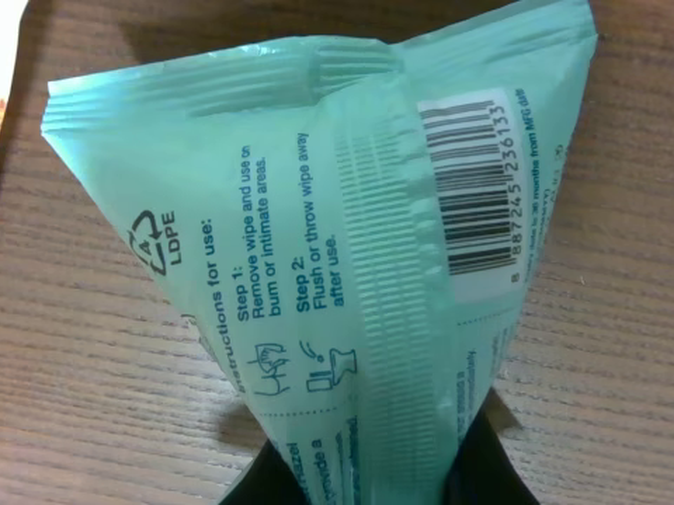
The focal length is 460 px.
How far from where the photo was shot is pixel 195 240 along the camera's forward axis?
0.224ft

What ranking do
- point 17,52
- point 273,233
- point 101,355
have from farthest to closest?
point 101,355, point 17,52, point 273,233

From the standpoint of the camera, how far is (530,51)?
7.6 cm

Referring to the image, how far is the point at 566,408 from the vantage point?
0.389 feet

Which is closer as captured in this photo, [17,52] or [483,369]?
[483,369]

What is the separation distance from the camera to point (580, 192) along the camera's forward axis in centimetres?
10.2

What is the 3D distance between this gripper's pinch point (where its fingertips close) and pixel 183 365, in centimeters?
4.7

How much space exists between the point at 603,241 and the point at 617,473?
69 mm

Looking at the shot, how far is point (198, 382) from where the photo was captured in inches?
4.73

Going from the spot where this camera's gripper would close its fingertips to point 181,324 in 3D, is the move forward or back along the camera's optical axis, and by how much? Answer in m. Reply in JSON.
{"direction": "forward", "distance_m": 0.020}

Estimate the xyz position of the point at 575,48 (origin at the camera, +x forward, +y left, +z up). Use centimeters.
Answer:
(7.7, -4.1, 3.5)

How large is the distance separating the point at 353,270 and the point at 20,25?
0.087 m

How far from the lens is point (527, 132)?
0.069 m

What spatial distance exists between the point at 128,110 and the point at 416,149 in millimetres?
48

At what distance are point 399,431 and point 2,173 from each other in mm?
104

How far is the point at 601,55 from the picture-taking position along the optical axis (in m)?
0.093

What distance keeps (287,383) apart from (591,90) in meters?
0.086

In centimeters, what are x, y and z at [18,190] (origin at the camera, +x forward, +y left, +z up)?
(10.6, 7.4, 1.5)

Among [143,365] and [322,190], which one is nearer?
[322,190]

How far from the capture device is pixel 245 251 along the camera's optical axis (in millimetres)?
67

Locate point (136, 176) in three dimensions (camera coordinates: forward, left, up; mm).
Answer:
(72, 32, 12)

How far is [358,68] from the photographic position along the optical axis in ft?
0.244

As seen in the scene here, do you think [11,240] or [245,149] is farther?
[11,240]

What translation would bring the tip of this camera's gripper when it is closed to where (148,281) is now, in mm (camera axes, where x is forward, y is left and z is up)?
(17, 47, 27)

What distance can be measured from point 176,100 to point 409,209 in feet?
0.139

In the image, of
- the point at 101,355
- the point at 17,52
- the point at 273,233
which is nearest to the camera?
the point at 273,233

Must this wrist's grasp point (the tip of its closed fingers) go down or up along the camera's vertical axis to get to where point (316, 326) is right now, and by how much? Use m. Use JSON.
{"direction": "up", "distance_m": 0.023}
